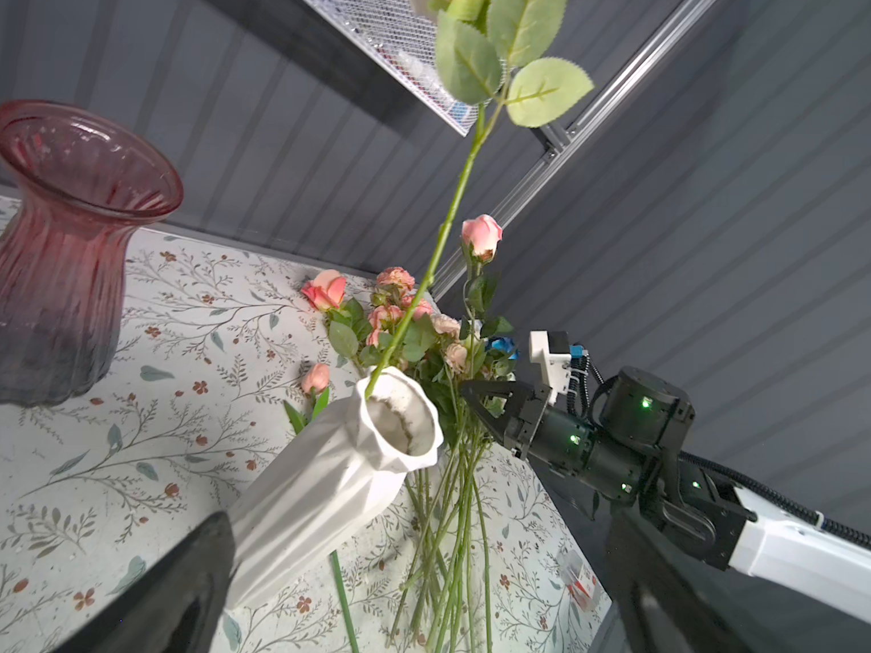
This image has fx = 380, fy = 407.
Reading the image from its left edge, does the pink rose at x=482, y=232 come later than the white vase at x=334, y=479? yes
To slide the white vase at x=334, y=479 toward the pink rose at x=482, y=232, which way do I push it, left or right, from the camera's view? right
